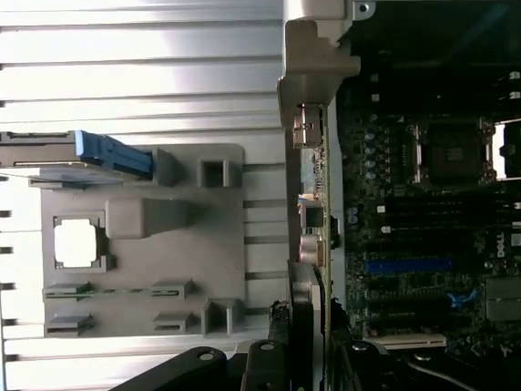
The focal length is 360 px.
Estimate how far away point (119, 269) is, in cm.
38.8
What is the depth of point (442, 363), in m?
0.096
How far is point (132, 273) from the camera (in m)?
0.389
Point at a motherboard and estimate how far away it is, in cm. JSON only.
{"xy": [462, 162], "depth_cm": 38.3}
